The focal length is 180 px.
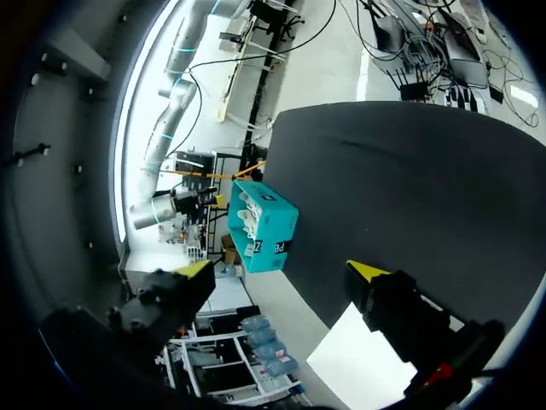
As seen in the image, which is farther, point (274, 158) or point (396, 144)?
point (274, 158)

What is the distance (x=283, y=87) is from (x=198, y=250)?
3358mm

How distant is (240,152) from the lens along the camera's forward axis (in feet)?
10.816

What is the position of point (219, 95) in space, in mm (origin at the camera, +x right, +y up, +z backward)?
(-1047, 1921, -2745)

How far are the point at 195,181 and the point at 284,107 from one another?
6.044 ft

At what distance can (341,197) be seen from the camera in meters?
0.498

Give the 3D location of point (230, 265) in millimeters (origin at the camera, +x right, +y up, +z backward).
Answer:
(-933, -1291, -3369)

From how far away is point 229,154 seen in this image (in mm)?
3227

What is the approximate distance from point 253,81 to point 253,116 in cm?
74.5

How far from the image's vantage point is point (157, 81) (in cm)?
209.6

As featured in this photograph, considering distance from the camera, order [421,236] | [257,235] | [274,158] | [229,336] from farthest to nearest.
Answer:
[229,336] > [274,158] > [257,235] > [421,236]

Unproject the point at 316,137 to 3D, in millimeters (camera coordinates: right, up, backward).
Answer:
(142, 227, -603)

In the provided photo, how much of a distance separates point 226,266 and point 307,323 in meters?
2.153

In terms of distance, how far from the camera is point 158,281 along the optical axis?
2.53 inches

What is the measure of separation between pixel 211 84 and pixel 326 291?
11.290 ft

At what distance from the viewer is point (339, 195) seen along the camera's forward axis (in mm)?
506

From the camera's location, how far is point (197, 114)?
8.824 ft

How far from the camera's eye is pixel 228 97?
2.413 metres

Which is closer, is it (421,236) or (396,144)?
(421,236)

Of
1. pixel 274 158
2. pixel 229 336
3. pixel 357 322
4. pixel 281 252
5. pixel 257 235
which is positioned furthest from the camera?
pixel 229 336

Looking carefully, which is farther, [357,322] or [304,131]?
[304,131]

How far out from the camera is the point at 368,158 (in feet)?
1.376

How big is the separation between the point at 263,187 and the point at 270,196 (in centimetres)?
12.9
